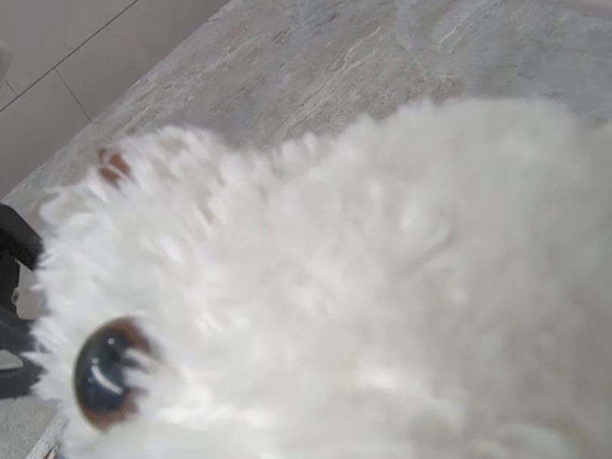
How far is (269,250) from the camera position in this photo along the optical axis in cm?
7.5

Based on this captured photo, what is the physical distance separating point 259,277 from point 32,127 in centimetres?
71.4

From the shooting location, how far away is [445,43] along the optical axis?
0.574m

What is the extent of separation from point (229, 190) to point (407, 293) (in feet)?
0.113

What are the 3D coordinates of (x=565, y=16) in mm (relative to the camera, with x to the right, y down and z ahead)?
(252, -189, 552)

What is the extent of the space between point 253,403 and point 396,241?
29 millimetres

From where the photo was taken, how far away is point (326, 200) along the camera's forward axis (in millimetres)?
78

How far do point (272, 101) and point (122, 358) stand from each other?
53.2cm

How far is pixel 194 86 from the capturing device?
64.3 centimetres

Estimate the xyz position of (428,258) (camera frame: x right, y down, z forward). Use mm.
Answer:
(17, 4, 71)

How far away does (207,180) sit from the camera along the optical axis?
0.089 metres

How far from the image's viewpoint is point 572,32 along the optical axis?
0.536 metres

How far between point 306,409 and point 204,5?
81.1 cm

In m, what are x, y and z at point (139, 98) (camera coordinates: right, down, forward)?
(-0.214, -0.149, 0.659)

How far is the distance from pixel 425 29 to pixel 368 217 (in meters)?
0.570

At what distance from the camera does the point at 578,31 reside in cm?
53.3

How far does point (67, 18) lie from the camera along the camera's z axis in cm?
66.9

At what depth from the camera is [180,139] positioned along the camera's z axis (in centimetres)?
9.7
